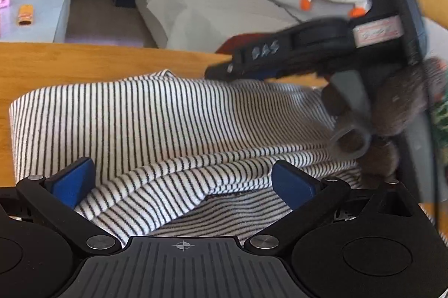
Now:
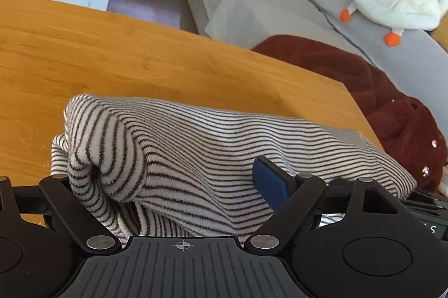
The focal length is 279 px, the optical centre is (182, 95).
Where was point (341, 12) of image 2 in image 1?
[300, 2]
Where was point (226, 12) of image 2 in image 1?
[182, 27]
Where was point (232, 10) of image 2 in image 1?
[188, 24]
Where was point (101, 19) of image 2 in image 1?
[25, 51]
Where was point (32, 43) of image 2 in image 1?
out of view
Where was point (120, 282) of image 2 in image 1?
on the gripper
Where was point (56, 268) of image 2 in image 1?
on the gripper
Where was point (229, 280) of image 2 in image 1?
on the gripper
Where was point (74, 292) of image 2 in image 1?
on the gripper
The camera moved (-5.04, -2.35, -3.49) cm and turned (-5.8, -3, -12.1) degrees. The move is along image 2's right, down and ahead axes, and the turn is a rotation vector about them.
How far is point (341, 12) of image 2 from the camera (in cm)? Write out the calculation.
In image 1: (300, 2)
Lens distortion: too large to triangulate
Depth ≈ 116.4 cm
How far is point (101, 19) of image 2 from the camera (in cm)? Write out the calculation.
In image 1: (25, 51)
Lens distortion: too large to triangulate
Depth ≈ 31.9 cm
